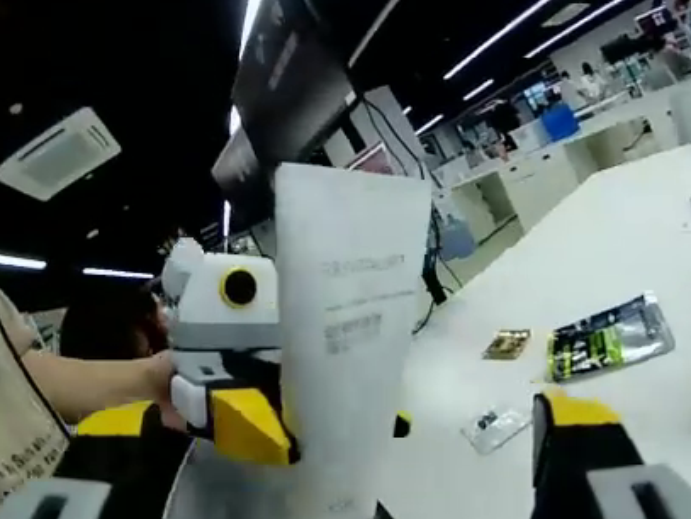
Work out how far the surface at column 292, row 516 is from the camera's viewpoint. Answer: 12.0 cm
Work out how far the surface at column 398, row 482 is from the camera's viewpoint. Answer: 32.1 cm
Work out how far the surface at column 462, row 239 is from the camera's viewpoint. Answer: 361.3 cm
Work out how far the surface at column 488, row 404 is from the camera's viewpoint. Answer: 36.7 cm
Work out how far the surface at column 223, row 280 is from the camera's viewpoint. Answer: 21.8 cm
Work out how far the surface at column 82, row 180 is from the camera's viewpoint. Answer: 284.5 cm
